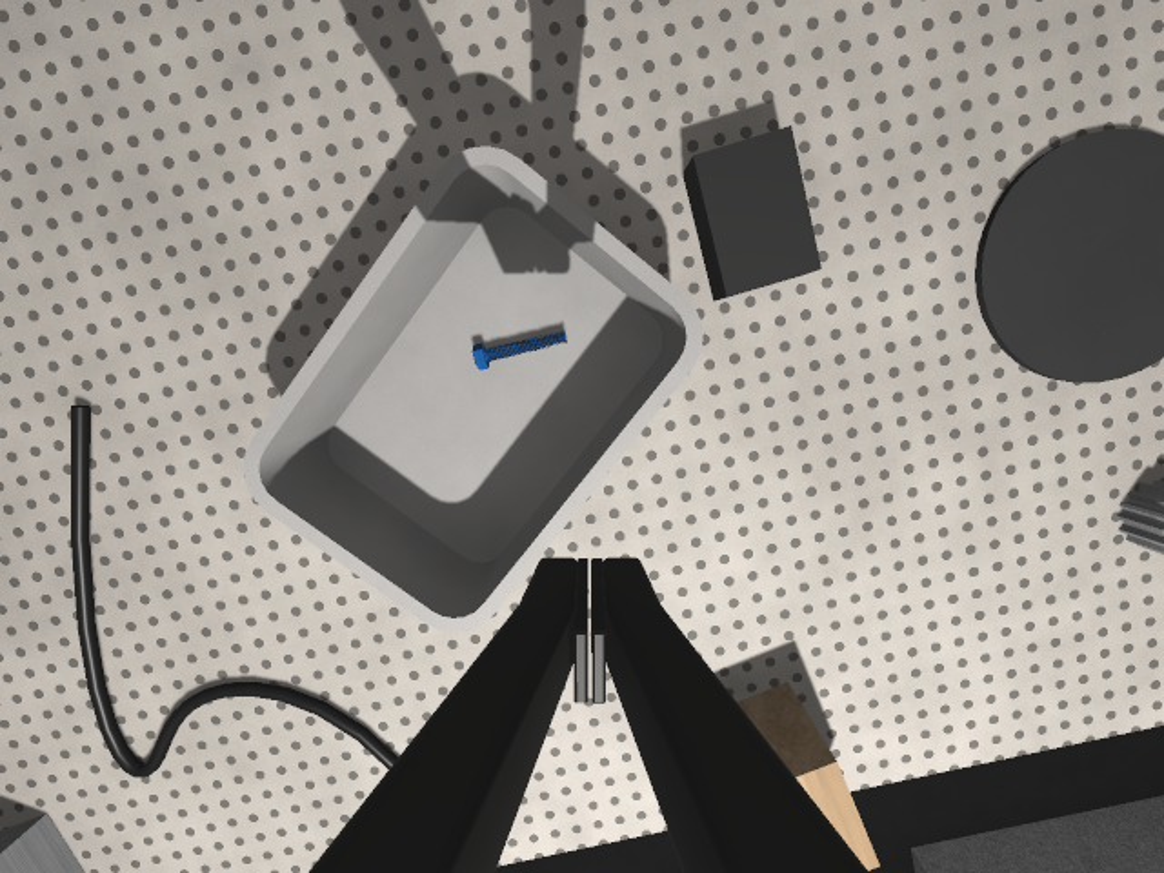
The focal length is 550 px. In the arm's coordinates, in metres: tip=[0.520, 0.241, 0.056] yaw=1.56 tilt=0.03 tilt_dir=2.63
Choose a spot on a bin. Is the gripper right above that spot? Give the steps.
Bin: at (455, 433)
Spot straight below the gripper: (586, 497)
Offset right in the image ≈ -0.056 m
Offset up in the image ≈ 0.014 m
Image right, in the arm's axes = (cos(yaw), sin(yaw)) = (cos(1.56), sin(1.56)) = (0.011, 1.000)
Image up, in the arm's axes = (-sin(yaw), cos(yaw)) = (-1.000, 0.011)
Move = offset right × image right + offset up × image up = -0.056 × (0.011, 1.000) + 0.014 × (-1.000, 0.011) = (-0.015, -0.056) m
Goal = tip + move = (0.520, 0.241) + (-0.015, -0.056) = (0.505, 0.185) m
Distance to move = √((-0.015)² + (-0.056)²) = 0.058 m
Lined up (within 0.02 m)? 0.058 ≥ 0.02, so no
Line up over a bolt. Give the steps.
Bolt: at (513, 348)
Spot straight below the gripper: (586, 497)
Offset right in the image ≈ -0.030 m
Offset up in the image ≈ 0.051 m
Image right, in the arm's axes = (cos(yaw), sin(yaw)) = (cos(1.56), sin(1.56)) = (0.011, 1.000)
Image up, in the arm's axes = (-sin(yaw), cos(yaw)) = (-1.000, 0.011)
Move = offset right × image right + offset up × image up = -0.030 × (0.011, 1.000) + 0.051 × (-1.000, 0.011) = (-0.051, -0.029) m
Goal = tip + move = (0.520, 0.241) + (-0.051, -0.029) = (0.469, 0.212) m
Distance to move = √((-0.051)² + (-0.029)²) = 0.059 m
Lined up already (within 0.02 m)? 0.059 ≥ 0.02, so no
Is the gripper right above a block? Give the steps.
Block: at (752, 213)
Spot straight below the gripper: (586, 497)
Offset right in the image ≈ 0.062 m
Offset up in the image ≈ 0.101 m
Image right, in the arm's axes = (cos(yaw), sin(yaw)) = (cos(1.56), sin(1.56)) = (0.011, 1.000)
Image up, in the arm's axes = (-sin(yaw), cos(yaw)) = (-1.000, 0.011)
Move = offset right × image right + offset up × image up = 0.062 × (0.011, 1.000) + 0.101 × (-1.000, 0.011) = (-0.100, 0.063) m
Goal = tip + move = (0.520, 0.241) + (-0.100, 0.063) = (0.420, 0.304) m
Distance to move = √((-0.100)² + 0.063²) = 0.118 m
Lined up (within 0.02 m)? 0.118 ≥ 0.02, so no
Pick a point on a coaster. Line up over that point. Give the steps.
Coaster: at (1079, 259)
Spot straight below the gripper: (586, 497)
Offset right in the image ≈ 0.202 m
Offset up in the image ≈ 0.087 m
Image right, in the arm's axes = (cos(yaw), sin(yaw)) = (cos(1.56), sin(1.56)) = (0.011, 1.000)
Image up, in the arm's axes = (-sin(yaw), cos(yaw)) = (-1.000, 0.011)
Move = offset right × image right + offset up × image up = 0.202 × (0.011, 1.000) + 0.087 × (-1.000, 0.011) = (-0.085, 0.203) m
Goal = tip + move = (0.520, 0.241) + (-0.085, 0.203) = (0.435, 0.444) m
Distance to move = √((-0.085)² + 0.203²) = 0.220 m
Lined up already (within 0.02 m)? 0.220 ≥ 0.02, so no
